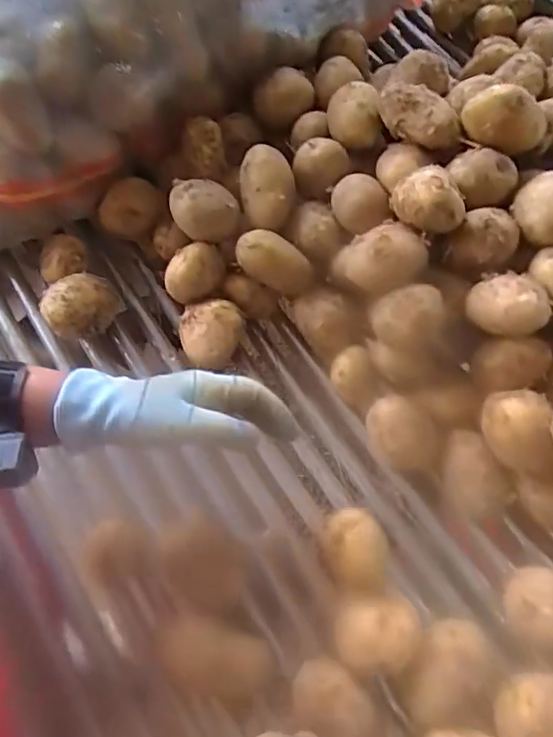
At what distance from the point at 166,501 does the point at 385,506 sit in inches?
8.21

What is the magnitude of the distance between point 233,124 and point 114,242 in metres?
0.185

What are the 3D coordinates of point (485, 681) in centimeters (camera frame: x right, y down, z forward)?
(16.2, 24.4, 43.8)

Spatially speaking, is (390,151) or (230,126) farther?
(230,126)

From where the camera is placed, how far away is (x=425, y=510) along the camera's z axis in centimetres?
53.6

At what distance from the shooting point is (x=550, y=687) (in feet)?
1.424

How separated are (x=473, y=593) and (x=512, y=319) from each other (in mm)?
258

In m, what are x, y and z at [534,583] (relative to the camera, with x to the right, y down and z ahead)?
(0.219, 0.181, 0.476)

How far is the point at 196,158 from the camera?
23.07 inches

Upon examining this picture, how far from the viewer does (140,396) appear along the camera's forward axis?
15.89 inches

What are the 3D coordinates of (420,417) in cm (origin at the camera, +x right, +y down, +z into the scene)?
(13.2, 4.5, 51.5)

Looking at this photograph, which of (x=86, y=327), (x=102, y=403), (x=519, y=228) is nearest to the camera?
(x=102, y=403)

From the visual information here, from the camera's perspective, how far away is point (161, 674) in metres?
0.487

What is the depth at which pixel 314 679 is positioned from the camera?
0.435 m

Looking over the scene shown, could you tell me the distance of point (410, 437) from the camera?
20.47 inches

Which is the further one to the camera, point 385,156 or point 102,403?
point 385,156

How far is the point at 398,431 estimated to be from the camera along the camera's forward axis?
1.712 ft

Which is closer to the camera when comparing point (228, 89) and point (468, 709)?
point (468, 709)

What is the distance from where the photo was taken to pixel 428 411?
1.689 ft

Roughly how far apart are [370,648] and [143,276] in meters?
0.441

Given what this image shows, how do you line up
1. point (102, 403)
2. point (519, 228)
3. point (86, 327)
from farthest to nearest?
point (86, 327) → point (519, 228) → point (102, 403)

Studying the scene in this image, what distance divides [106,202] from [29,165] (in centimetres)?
8.2

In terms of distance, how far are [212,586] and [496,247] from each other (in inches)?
15.43
